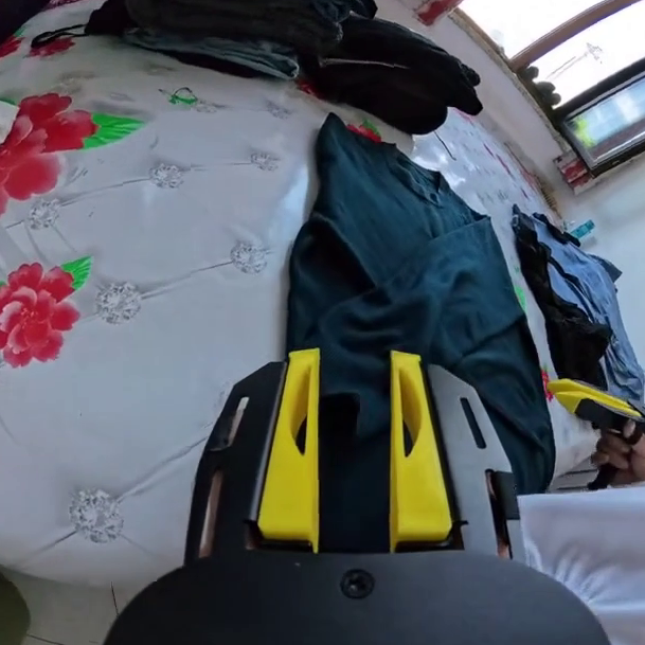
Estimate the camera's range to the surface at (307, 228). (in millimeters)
278mm.
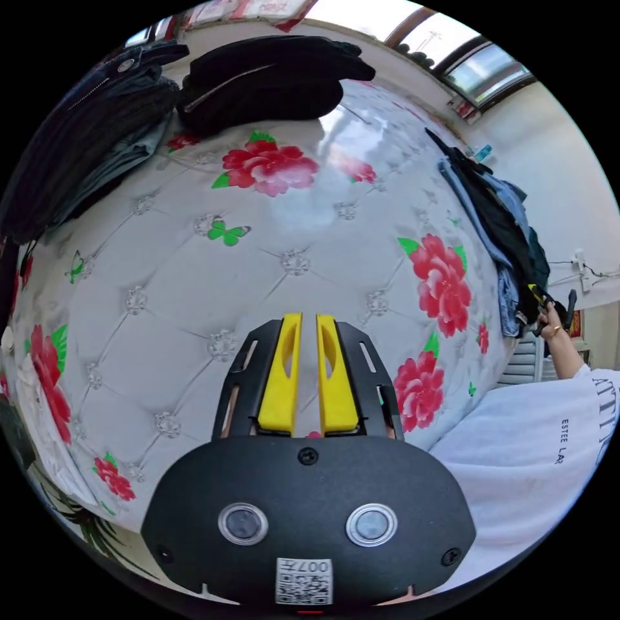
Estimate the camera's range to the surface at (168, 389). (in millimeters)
137mm.
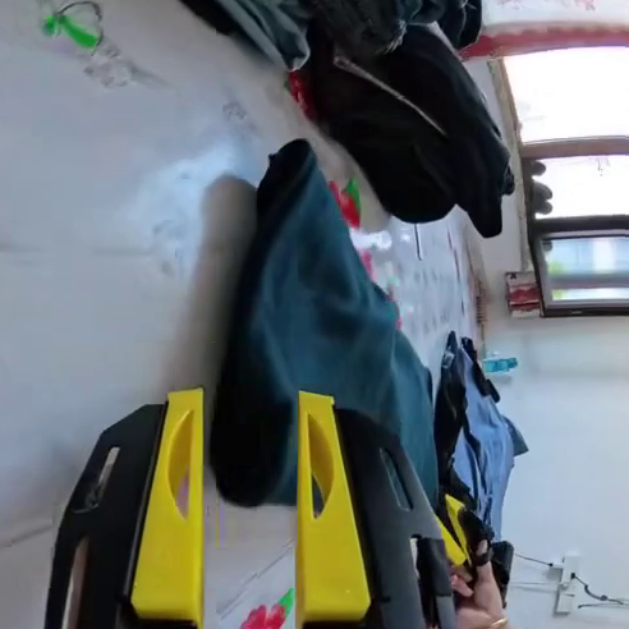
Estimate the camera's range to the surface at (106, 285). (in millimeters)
141mm.
